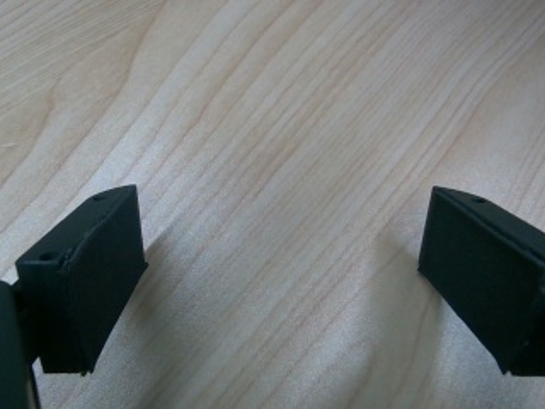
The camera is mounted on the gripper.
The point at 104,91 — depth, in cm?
It's roughly 13.0 cm from the lens.

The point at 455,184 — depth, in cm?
It's roughly 12.0 cm from the lens.

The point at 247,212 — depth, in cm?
It's roughly 11.2 cm from the lens.

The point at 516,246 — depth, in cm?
It's roughly 6.9 cm from the lens.

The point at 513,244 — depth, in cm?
It's roughly 7.0 cm from the lens.

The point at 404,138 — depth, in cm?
It's roughly 12.7 cm from the lens.

